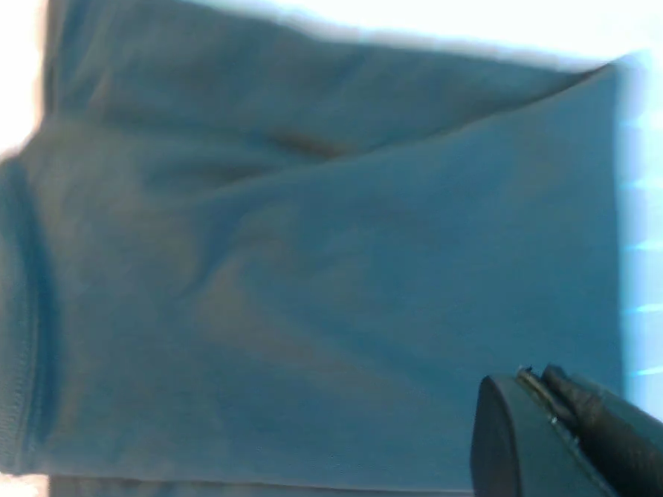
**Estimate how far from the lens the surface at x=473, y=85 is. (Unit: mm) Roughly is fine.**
about 348 mm

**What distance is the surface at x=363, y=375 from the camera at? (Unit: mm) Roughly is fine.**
about 305 mm

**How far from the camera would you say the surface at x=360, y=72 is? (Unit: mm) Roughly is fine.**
about 320 mm

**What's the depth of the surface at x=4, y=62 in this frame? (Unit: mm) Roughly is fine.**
about 253 mm

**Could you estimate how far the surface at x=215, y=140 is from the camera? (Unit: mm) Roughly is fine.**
about 282 mm

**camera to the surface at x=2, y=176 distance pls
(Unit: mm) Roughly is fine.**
about 254 mm

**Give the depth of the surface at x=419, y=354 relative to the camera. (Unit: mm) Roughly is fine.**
about 320 mm

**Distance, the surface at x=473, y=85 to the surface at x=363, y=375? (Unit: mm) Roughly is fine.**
about 157 mm

